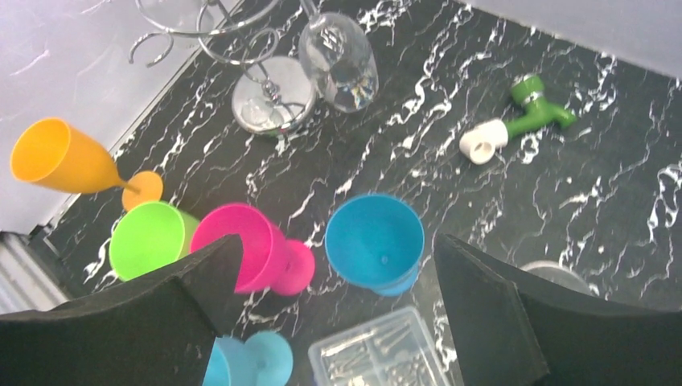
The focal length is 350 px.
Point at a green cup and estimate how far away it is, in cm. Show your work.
Position in the image: (152, 235)
Opposite edges: (109, 252), (194, 218)
Apparent size = sqrt((194 - 109)^2 + (252 - 218)^2) = 92 px
Real size: about 8.9 cm
Distance = focal length * real size / apparent size = 350 * 8.9 / 92 = 33.9 cm
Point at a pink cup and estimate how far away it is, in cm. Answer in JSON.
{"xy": [277, 260], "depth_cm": 33.1}
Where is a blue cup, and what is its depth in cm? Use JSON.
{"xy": [375, 229], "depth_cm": 36.9}
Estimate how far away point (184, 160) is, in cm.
56.6
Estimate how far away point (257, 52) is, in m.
0.605
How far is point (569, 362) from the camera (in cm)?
6.3
